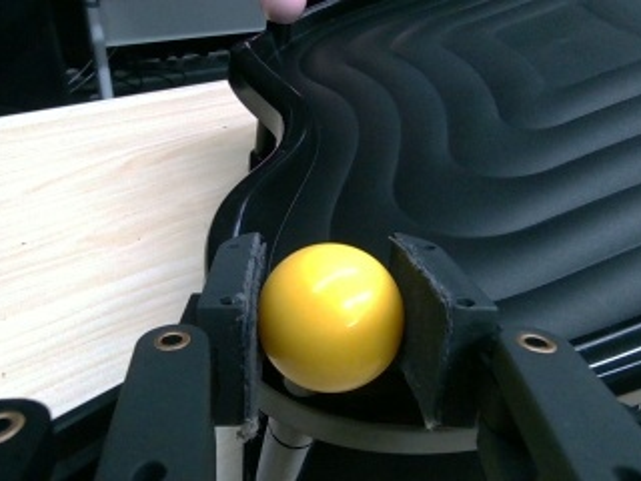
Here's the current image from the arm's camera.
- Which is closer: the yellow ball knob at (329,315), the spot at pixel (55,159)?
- The yellow ball knob at (329,315).
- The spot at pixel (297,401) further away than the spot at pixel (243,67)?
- No.
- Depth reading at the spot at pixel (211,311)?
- About 7.2 centimeters.
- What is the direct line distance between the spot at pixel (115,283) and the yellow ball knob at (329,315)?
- About 20.4 centimeters.
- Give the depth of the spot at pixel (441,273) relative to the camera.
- About 8.6 centimeters.
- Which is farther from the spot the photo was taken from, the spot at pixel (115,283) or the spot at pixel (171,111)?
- The spot at pixel (171,111).
